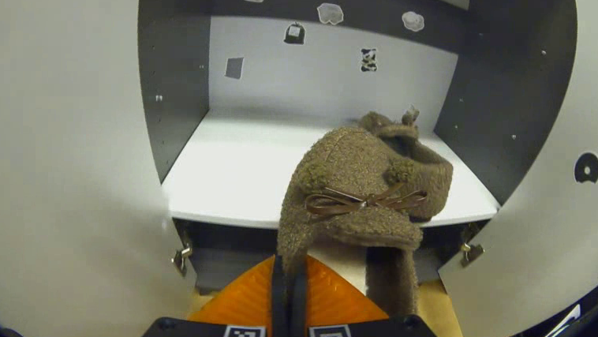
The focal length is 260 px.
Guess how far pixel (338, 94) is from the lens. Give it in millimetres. 470 mm.
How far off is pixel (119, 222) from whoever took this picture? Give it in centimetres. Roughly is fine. 16 cm.
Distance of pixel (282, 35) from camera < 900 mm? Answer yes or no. Yes.
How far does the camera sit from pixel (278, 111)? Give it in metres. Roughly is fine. 0.49 m.
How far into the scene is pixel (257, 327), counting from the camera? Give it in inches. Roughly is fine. 3 in.
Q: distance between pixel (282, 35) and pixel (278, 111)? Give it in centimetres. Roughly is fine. 17 cm.
